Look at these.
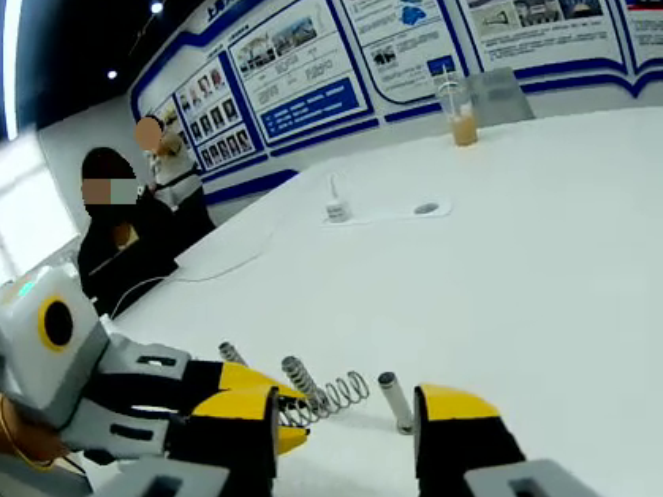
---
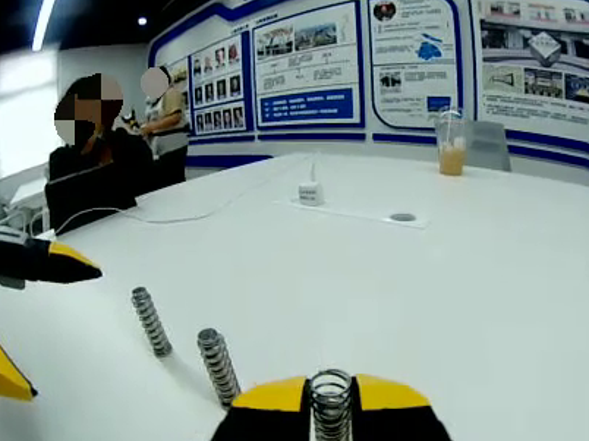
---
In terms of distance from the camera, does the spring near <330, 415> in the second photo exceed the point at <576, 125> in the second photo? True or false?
false

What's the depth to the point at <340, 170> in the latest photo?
0.86 m

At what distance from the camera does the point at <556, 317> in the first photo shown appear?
0.23 m

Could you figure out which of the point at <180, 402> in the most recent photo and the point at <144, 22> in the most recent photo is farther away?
the point at <144, 22> in the most recent photo

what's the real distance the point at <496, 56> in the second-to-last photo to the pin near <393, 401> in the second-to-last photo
2.14 m

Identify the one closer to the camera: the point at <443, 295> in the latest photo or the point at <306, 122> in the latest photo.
the point at <443, 295> in the latest photo

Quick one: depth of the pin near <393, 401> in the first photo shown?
0.19 m

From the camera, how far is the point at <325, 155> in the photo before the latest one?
2.79 m

